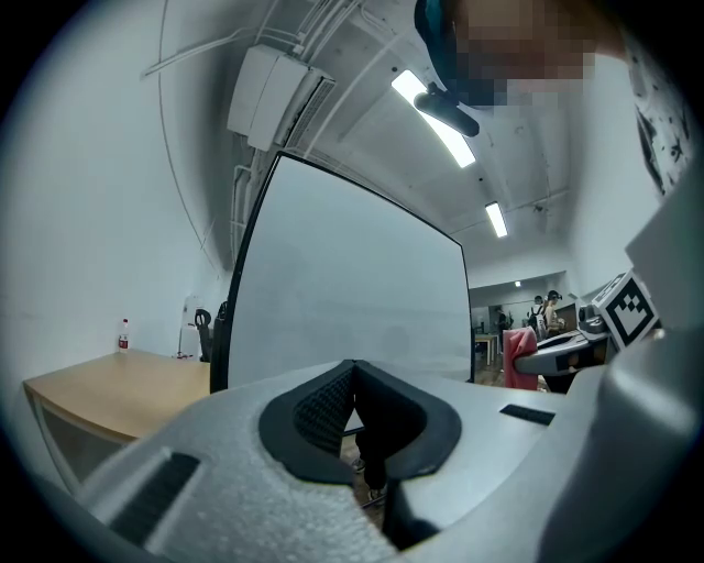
Measured from the camera, the farther of pixel (253,244) and pixel (370,346) is pixel (370,346).
The camera sees pixel (250,173) at a depth of 170.7 cm.
The camera sees pixel (287,361) at a depth of 36.9 cm.
Between pixel (446,223) and pixel (223,386), the greater distance from the camera belongs to pixel (446,223).
Pixel (281,307) has a depth from the camera of 39.5 cm.
The Euclidean distance from pixel (446,223) to pixel (287,361) measures 391.6 cm.
Measured in 3D, the distance from pixel (250,173) to pixel (370,346) is 240.1 cm.
